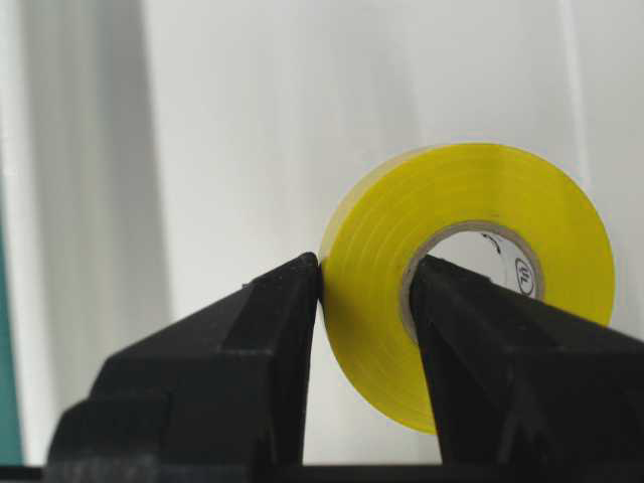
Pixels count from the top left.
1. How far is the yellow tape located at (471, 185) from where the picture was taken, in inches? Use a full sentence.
From where the picture was taken, the yellow tape located at (471, 185) is about 5.7 inches away.
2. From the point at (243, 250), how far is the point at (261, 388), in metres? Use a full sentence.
Taking depth into account, the point at (243, 250) and the point at (261, 388) are 0.146 metres apart.
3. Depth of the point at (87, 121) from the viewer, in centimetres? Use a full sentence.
Measured from the camera, the point at (87, 121) is 21.4 centimetres away.
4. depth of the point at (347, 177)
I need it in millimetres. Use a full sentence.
Relative to the camera, the point at (347, 177) sits at a depth of 235 millimetres.
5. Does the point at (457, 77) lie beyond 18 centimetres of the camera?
Yes.
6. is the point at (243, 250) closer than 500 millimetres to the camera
Yes.
